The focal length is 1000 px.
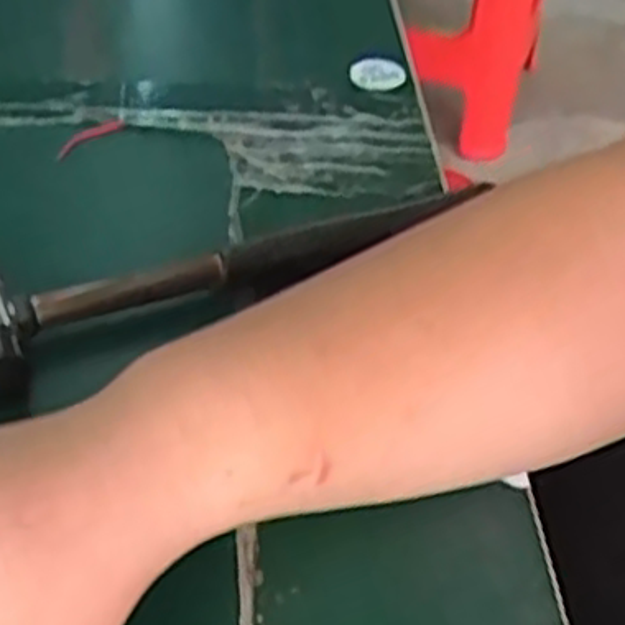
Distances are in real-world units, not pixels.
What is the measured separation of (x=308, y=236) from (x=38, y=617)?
220mm

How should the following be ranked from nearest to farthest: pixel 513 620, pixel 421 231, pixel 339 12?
pixel 513 620 → pixel 421 231 → pixel 339 12

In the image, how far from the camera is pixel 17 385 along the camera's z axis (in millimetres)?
350

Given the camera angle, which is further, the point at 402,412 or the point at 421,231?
the point at 421,231

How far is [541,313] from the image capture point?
1.068 feet

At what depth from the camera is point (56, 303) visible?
37.1 cm

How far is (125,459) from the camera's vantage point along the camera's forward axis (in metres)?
0.254

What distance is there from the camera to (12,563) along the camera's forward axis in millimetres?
235

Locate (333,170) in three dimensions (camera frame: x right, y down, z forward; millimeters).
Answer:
(8, -64, 481)

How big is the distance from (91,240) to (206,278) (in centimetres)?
13.0

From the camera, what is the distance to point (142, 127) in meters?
0.488

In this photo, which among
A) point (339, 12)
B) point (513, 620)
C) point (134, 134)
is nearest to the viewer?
point (513, 620)

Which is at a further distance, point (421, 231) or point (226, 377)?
point (421, 231)

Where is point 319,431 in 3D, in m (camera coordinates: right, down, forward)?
(0.002, 0.034, 0.283)

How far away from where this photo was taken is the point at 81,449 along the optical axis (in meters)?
0.259

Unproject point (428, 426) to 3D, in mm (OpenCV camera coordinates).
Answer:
(34, 34, 304)

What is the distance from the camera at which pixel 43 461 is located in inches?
10.06

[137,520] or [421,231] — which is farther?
[421,231]

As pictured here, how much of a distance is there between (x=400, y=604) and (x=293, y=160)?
0.238 meters

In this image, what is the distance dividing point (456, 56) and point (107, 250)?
129.5 centimetres

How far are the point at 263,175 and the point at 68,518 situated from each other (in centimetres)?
25.7

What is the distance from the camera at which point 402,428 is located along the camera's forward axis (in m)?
0.298

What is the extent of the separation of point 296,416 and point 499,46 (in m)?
1.608
